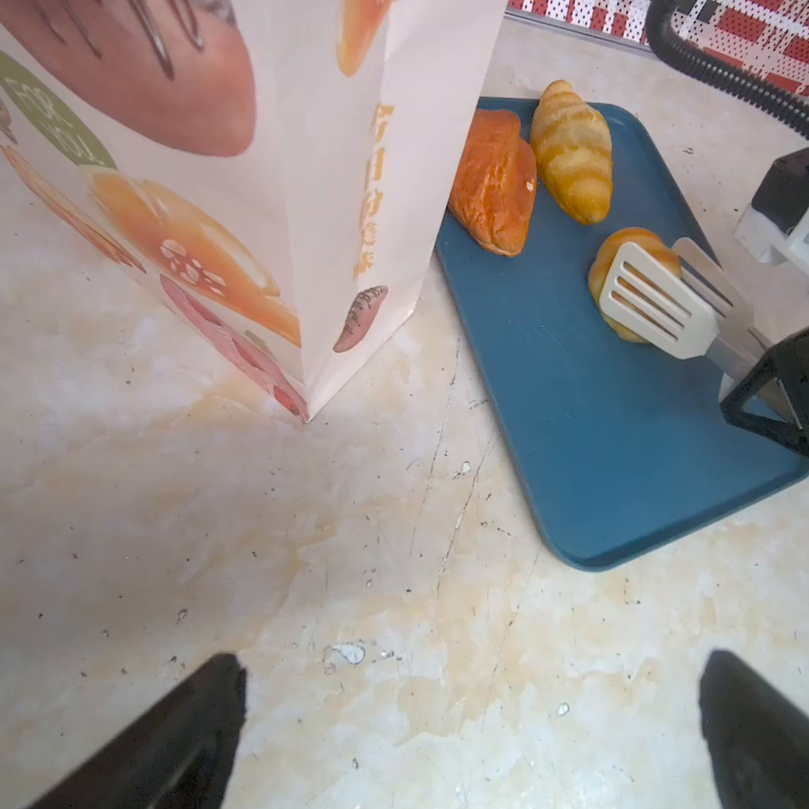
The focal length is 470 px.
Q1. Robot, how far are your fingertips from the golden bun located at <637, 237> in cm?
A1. 33.6 centimeters

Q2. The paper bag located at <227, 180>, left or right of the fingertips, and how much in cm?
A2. left by 6.5 centimeters

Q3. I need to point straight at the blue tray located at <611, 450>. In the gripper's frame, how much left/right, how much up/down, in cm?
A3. right by 10.4 centimeters and down by 8.7 centimeters

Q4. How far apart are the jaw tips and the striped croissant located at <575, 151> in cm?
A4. 39.0 centimeters

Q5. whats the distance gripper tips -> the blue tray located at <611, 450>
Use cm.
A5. 26.6 centimeters

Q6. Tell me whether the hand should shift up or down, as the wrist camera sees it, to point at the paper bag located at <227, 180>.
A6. up

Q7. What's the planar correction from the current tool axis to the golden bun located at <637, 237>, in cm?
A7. right by 12.8 centimeters and up by 3.8 centimeters

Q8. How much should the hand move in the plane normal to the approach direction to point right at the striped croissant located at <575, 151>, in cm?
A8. right by 8.9 centimeters and up by 9.2 centimeters

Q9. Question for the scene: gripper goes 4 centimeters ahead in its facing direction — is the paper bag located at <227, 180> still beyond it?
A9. yes

